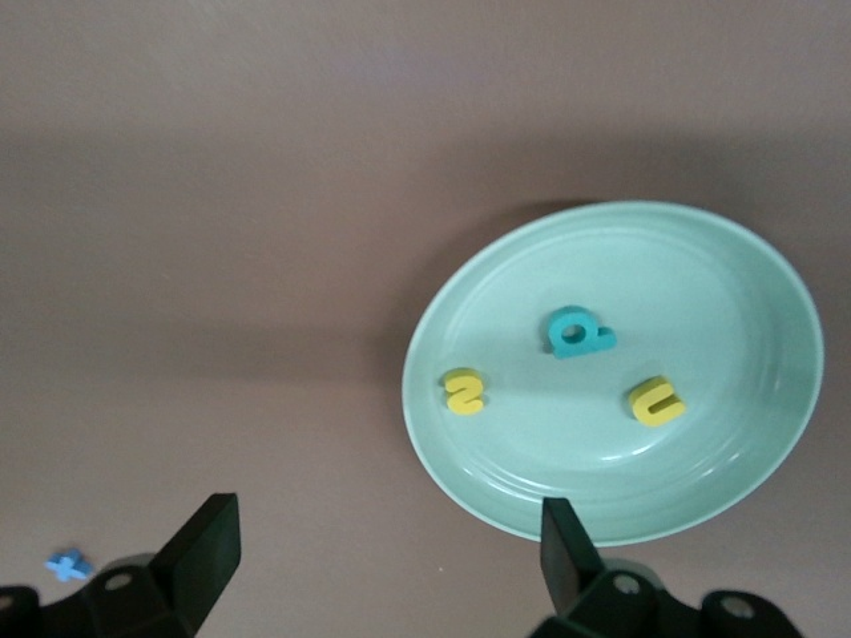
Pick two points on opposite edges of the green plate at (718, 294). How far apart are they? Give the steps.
Actual size ~ 19.7 cm
Edges: (403, 374), (822, 374)
Apparent size = 822 - 403 = 419 px
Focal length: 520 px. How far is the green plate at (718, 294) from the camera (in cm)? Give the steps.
Depth = focal length * actual size / apparent size = 520 * 19.7 / 419 = 24.4 cm
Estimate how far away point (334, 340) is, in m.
0.285
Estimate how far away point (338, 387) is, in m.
0.298
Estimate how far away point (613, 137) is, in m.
0.228
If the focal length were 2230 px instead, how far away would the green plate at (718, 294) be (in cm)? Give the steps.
Depth = focal length * actual size / apparent size = 2230 * 19.7 / 419 = 104.8 cm
